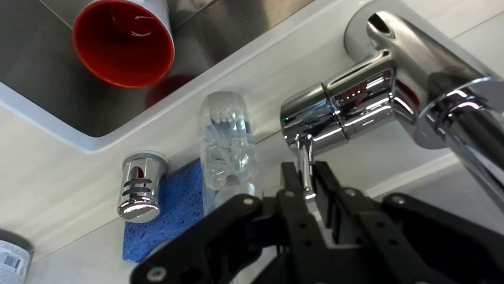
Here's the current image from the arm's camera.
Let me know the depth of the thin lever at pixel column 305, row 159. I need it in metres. 0.172 metres.
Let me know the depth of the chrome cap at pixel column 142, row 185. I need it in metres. 0.265 metres.
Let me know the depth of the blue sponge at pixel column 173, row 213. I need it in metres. 0.271 metres.
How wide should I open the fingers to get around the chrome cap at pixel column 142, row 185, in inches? 1.4 inches.
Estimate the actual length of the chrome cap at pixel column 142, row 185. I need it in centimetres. 6.9 centimetres.
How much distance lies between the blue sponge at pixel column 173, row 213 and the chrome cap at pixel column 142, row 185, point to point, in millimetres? 38 millimetres.
